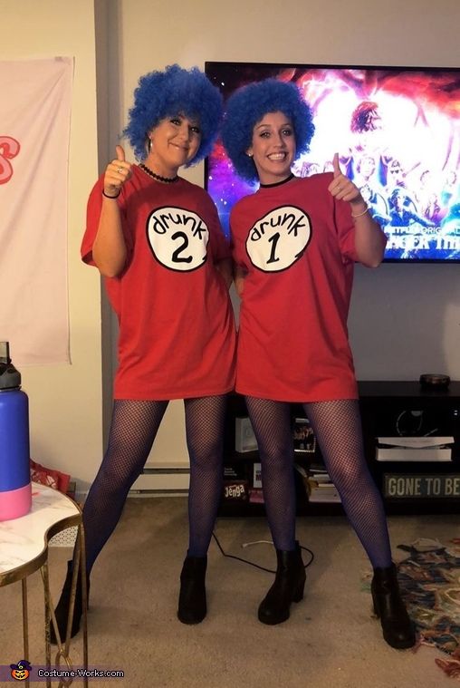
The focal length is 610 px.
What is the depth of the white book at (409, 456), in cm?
226.8
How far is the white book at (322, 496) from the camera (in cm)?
228.1
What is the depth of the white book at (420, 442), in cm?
226.6
